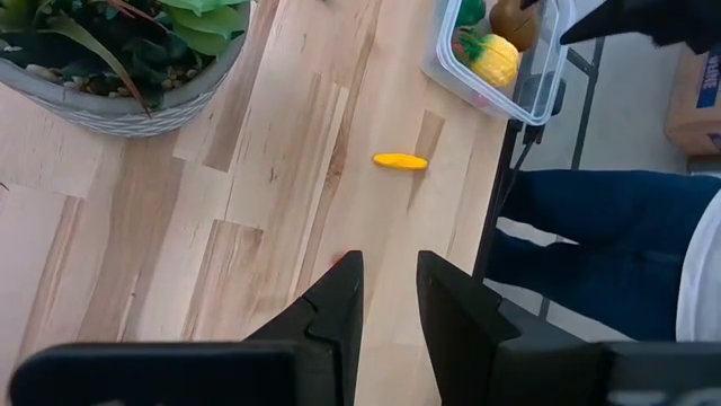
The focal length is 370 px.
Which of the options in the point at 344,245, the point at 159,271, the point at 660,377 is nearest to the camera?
the point at 660,377

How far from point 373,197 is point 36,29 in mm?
287

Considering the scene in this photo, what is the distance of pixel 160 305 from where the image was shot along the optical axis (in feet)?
0.948

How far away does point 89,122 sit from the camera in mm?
211

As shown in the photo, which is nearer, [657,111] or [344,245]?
[344,245]

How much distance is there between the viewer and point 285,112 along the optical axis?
13.02 inches

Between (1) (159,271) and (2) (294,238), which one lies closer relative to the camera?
(1) (159,271)

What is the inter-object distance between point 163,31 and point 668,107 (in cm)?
337.8

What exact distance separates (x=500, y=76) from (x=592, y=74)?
2.130 metres

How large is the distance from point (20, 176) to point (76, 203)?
0.034 metres

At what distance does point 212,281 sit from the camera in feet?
1.009

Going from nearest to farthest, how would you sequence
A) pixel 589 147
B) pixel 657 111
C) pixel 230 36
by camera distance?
1. pixel 230 36
2. pixel 589 147
3. pixel 657 111

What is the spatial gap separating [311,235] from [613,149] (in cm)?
253.6

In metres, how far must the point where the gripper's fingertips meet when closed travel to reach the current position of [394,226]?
0.290

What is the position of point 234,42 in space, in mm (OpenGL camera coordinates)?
(-64, 83, -183)

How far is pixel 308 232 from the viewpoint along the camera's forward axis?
0.349 meters

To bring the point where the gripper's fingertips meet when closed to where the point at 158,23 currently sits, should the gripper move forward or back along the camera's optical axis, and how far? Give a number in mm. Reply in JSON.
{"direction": "forward", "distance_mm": 31}

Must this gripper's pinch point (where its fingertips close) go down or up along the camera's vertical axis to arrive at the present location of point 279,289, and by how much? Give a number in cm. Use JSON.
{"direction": "down", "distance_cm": 5.8}

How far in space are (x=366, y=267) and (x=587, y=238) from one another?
627mm

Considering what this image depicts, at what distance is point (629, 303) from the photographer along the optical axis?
2.260 feet

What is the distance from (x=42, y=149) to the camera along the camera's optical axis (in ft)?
0.810

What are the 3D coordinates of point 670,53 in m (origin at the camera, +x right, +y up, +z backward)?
(2.166, 1.073, -2.541)

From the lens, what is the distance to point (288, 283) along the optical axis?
0.342 m

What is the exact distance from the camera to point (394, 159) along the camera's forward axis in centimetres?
38.2

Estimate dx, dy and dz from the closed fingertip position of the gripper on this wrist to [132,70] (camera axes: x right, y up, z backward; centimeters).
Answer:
(-10.5, 7.5, -4.0)

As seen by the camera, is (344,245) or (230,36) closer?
(230,36)

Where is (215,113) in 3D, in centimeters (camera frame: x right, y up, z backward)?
(-12.2, 7.7, -30.1)
